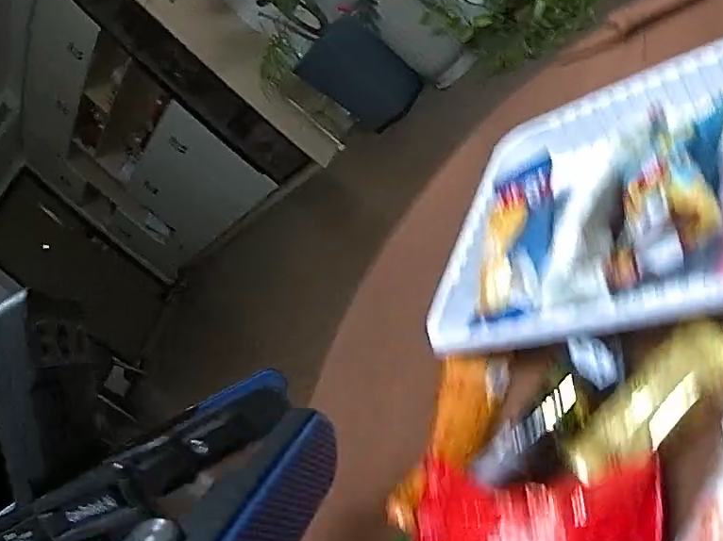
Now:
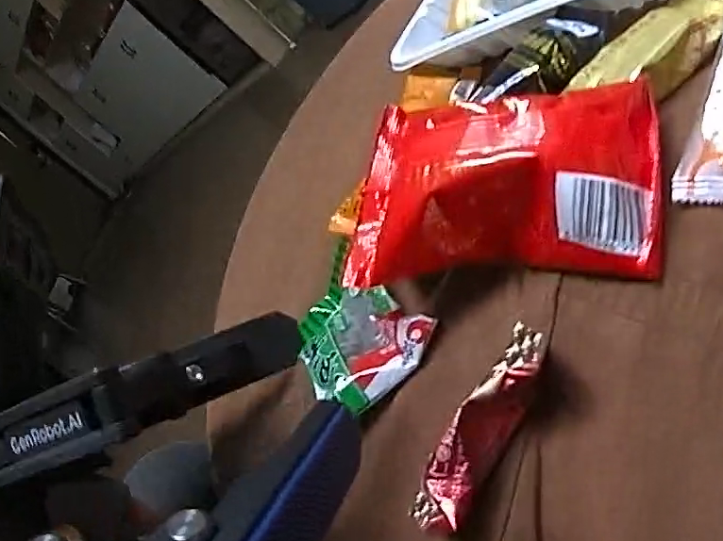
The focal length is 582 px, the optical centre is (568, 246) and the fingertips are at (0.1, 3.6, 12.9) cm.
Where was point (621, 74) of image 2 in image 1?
[634, 436]
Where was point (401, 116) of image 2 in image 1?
[441, 471]
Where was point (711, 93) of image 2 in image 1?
[715, 467]
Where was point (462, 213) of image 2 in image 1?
out of view
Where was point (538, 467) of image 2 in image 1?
out of view
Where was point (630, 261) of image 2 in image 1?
out of view
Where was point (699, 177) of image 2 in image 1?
out of view
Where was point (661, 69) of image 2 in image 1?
[672, 430]
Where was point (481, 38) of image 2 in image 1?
[509, 342]
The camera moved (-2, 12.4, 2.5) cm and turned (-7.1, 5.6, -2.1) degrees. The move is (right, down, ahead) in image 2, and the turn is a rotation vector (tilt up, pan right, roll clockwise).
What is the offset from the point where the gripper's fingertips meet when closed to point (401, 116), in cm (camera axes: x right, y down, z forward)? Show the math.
Match in image 1: (441, 471)
Lens distortion: too large to triangulate
Estimated depth: about 21.8 cm
Right of the camera: about -6.5 cm
Down from the camera: about -5.1 cm
From the fingertips = (right, down, depth) - fingertips = (-6.5, -5.1, 21.8) - (0.1, 3.6, 12.9) = (-6.6, -8.7, 8.9) cm
Between the fingers? no
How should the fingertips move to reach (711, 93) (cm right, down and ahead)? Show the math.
Match in image 1: (715, 467)
Lens distortion: too large to triangulate
Estimated depth: about 20.0 cm
Right of the camera: about 5.1 cm
Down from the camera: about -5.5 cm
From the fingertips = (right, down, depth) - fingertips = (5.1, -5.5, 20.0) - (0.1, 3.6, 12.9) = (5.0, -9.1, 7.1) cm
Between the fingers? no
